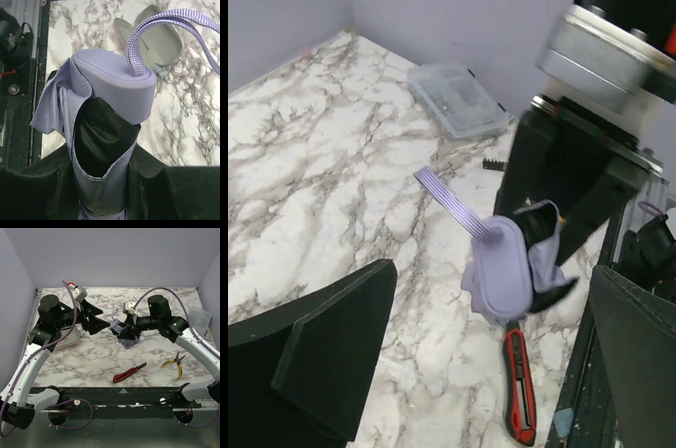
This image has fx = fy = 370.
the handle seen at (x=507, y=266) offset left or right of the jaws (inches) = 0.3 to the right
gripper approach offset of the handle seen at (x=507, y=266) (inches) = 1.0
